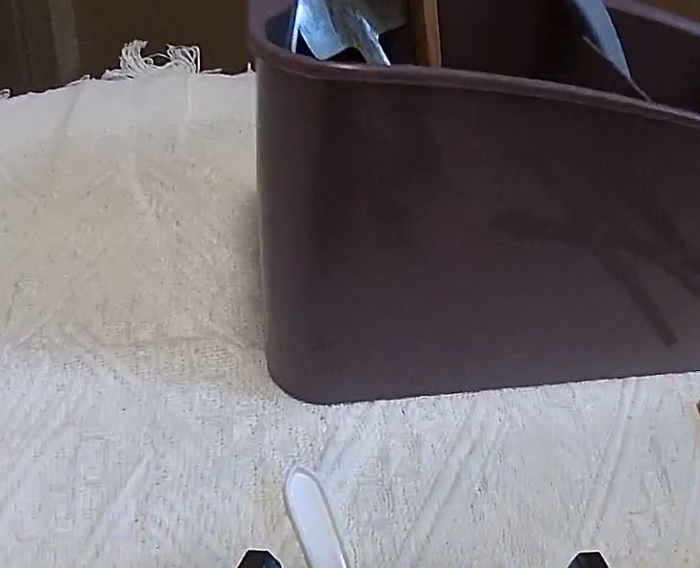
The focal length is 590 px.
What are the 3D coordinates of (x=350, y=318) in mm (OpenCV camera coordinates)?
(0, 8, 144)

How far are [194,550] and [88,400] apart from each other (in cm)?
5.9

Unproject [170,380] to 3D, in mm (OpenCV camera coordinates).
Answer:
(-55, 27, 172)

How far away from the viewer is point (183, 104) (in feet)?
0.91

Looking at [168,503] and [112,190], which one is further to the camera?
[112,190]

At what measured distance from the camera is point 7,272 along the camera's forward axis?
19.6 centimetres

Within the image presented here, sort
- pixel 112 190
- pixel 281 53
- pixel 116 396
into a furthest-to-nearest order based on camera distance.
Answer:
pixel 112 190 → pixel 116 396 → pixel 281 53

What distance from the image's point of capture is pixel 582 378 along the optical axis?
0.606 ft

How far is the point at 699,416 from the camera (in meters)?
0.18

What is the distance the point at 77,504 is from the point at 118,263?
0.298 ft

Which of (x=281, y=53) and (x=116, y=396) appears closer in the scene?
(x=281, y=53)

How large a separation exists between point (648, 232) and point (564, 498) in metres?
0.08

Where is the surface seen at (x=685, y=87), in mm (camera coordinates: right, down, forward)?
(118, -80, 184)

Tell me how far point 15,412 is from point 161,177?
115 mm

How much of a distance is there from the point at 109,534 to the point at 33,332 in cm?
7.8

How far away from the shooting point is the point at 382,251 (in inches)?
5.06

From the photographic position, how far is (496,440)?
0.555 feet

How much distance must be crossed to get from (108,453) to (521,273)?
4.83 inches

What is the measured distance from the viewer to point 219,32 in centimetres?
81.7

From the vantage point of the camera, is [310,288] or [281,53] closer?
[281,53]

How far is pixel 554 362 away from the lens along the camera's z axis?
174 millimetres

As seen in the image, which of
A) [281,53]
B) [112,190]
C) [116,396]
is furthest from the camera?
[112,190]

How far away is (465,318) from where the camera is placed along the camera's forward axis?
0.493 feet
